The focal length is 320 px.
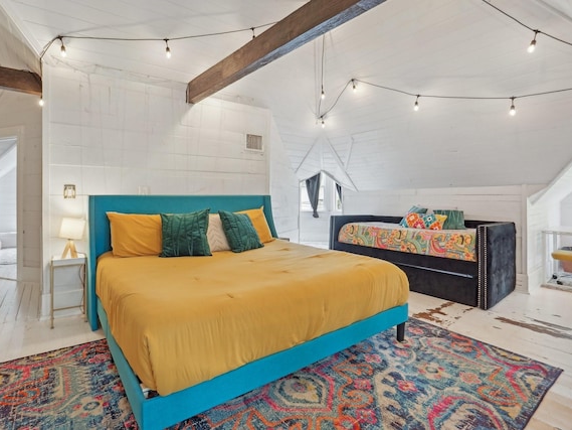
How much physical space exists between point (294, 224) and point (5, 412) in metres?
4.21

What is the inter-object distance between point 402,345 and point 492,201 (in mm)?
2792

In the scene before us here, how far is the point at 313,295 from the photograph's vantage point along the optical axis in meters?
1.82

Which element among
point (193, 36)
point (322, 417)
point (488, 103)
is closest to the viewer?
point (322, 417)

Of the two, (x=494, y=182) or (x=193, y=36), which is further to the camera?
(x=494, y=182)

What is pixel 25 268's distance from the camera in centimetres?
417

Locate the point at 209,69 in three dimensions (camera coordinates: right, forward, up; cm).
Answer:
(-79, 324, 150)

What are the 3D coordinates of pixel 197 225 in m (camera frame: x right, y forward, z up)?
(-0.83, 2.92, -0.09)

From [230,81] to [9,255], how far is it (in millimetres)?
6042

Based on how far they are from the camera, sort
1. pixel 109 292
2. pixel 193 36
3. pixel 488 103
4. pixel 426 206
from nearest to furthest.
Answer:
pixel 109 292
pixel 193 36
pixel 488 103
pixel 426 206

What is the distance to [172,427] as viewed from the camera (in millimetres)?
1537

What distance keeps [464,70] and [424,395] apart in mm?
2893

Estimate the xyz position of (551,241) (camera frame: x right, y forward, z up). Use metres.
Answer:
(3.91, 4.71, -0.39)

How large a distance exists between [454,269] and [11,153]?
7934mm

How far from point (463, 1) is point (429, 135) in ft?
5.92

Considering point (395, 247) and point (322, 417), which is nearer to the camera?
point (322, 417)

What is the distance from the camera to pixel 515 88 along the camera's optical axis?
3111 millimetres

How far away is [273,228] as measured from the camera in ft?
12.9

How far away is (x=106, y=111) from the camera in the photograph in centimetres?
317

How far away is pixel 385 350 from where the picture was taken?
2.34 metres

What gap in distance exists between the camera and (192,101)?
3.61 metres

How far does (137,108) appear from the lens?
3.36 metres

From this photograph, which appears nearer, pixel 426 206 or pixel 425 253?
pixel 425 253
